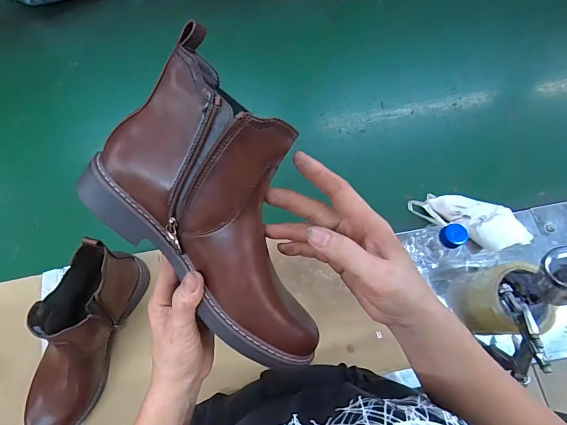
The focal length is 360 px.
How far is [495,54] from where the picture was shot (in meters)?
0.839

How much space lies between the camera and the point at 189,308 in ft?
0.979

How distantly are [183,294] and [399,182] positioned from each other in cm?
51.0

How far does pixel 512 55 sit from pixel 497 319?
62.1cm

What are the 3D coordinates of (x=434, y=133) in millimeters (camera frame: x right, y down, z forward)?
(296, -157, 741)

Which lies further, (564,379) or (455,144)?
(564,379)

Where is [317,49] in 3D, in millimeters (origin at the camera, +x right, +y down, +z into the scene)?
(71, -351, 784)

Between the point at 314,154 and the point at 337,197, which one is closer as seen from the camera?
the point at 337,197

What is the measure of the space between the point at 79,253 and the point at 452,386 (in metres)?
0.407

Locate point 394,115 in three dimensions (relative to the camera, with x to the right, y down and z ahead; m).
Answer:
(0.219, -0.195, 0.741)

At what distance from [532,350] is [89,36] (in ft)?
3.214

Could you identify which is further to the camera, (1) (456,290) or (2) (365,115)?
(2) (365,115)

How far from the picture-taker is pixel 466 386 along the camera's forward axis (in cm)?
29.7

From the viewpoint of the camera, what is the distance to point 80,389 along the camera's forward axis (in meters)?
0.469

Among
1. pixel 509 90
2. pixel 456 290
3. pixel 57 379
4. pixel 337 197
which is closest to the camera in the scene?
pixel 337 197

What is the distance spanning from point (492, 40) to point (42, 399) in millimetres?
1086

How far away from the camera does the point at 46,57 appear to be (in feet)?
2.356

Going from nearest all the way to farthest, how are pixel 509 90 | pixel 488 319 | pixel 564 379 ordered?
pixel 488 319
pixel 509 90
pixel 564 379

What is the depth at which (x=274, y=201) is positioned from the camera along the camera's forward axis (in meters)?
0.321

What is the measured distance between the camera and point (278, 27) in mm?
816

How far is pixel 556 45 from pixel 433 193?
486 millimetres

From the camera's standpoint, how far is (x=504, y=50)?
0.845 metres

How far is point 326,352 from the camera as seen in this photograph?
56.2 centimetres
